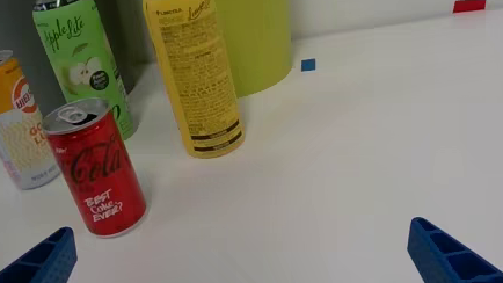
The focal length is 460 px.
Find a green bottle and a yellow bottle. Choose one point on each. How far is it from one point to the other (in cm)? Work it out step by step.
Green bottle: pixel (71, 29), depth ≈ 44.9 cm
Yellow bottle: pixel (181, 19), depth ≈ 38.2 cm
Offset in the image plane ≈ 11.9 cm
Depth offset = 44.9 - 38.2 = 6.7 cm
Distance = √(offset in the image plane² + depth offset²) = √(11.9² + 6.7²) = 13.7 cm
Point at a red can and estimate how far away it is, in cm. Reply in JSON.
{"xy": [87, 143], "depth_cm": 33.4}
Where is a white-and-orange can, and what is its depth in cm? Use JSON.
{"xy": [6, 104], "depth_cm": 42.2}
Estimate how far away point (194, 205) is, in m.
0.389
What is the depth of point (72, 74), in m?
0.467
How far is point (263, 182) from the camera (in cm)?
39.8
